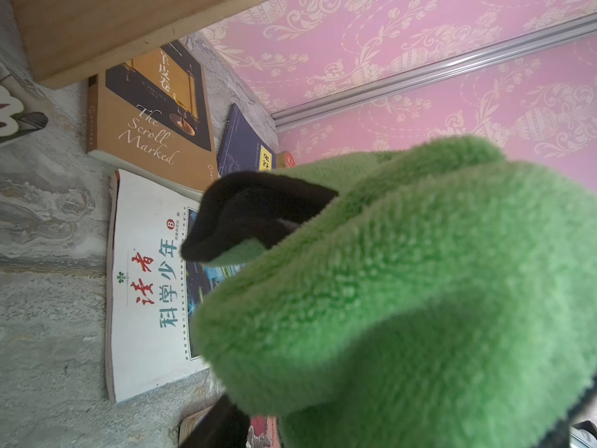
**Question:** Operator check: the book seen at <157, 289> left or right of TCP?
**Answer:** left

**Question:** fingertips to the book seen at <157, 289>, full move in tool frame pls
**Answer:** left 18.0 cm, down 8.1 cm, forward 15.9 cm

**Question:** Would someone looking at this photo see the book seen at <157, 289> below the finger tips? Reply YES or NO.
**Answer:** NO

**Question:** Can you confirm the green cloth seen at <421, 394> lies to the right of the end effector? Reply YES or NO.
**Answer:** YES

